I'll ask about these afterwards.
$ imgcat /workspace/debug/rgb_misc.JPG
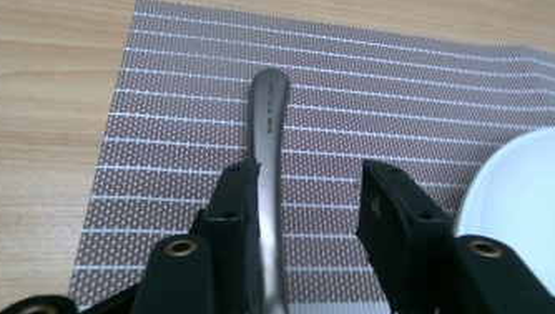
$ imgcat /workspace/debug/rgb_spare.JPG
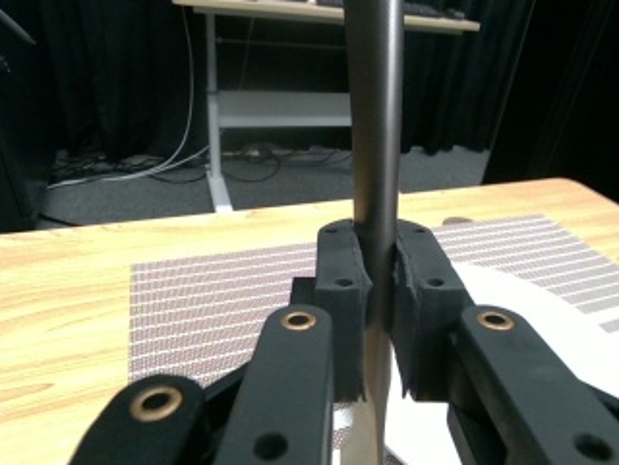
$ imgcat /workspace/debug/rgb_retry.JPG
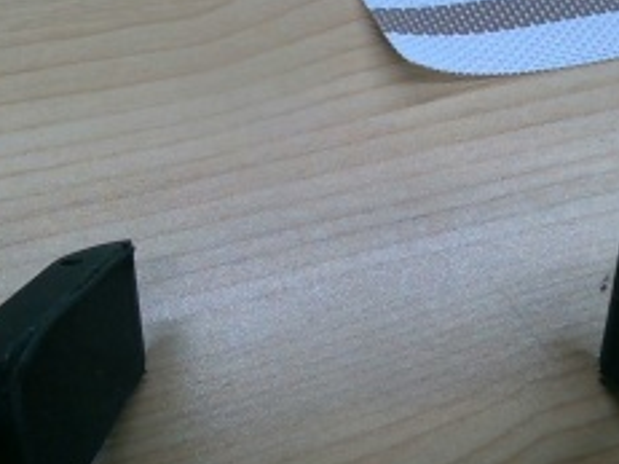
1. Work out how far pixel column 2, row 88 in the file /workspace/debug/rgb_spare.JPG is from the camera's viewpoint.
119.9cm
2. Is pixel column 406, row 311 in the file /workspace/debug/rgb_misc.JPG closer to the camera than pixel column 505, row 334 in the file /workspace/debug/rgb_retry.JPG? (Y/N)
Y
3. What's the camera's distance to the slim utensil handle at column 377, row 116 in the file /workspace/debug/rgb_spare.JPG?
8.6cm
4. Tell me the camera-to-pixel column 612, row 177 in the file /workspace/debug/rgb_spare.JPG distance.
124.0cm
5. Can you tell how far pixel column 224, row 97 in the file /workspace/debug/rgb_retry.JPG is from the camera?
13.1cm
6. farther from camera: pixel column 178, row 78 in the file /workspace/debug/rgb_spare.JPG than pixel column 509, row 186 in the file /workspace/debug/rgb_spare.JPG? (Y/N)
Y
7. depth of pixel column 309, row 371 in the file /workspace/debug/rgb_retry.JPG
10.2cm
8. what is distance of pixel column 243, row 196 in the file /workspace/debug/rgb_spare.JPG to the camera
173.3cm
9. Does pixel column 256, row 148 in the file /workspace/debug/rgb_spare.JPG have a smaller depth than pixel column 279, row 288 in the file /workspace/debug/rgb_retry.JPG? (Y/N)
N
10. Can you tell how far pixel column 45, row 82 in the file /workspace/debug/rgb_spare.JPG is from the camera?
165.7cm
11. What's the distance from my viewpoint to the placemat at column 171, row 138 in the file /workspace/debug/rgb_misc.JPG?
14.9cm
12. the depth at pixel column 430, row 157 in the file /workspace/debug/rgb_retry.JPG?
12.3cm
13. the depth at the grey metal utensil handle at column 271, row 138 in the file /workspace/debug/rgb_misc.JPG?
15.3cm
